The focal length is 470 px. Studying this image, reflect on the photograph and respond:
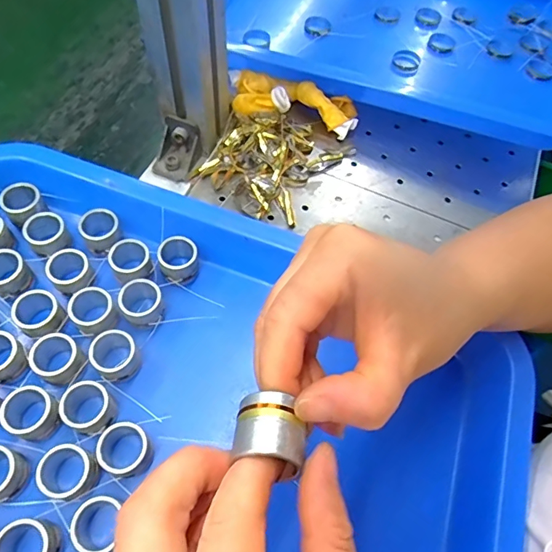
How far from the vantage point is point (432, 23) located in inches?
18.85

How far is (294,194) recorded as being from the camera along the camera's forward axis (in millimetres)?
357

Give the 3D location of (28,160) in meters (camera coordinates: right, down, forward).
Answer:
(-0.163, -0.076, 0.306)

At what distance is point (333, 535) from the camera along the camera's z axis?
140mm

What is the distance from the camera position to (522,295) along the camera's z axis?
23.0 centimetres

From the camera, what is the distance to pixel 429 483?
0.891 ft

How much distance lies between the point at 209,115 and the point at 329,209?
113 mm

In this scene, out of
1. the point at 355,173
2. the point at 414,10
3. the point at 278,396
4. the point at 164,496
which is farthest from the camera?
the point at 414,10

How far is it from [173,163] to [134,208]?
2.53 inches

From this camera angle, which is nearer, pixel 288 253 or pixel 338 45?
pixel 288 253

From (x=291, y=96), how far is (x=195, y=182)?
0.116 metres

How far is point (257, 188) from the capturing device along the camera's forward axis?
33.8 cm

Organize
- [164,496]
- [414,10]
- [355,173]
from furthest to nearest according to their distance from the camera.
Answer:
[414,10] → [355,173] → [164,496]

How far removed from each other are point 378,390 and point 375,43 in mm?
392

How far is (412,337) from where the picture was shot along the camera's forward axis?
0.577 feet

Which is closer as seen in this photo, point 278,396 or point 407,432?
point 278,396

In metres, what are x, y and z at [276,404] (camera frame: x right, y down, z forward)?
(0.000, 0.044, 0.162)

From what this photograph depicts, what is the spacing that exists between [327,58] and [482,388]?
332mm

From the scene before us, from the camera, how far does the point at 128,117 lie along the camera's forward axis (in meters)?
0.393

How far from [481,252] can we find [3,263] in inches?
10.77

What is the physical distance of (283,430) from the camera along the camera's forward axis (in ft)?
0.511

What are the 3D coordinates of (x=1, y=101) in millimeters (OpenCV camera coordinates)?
(-237, -150, 400)
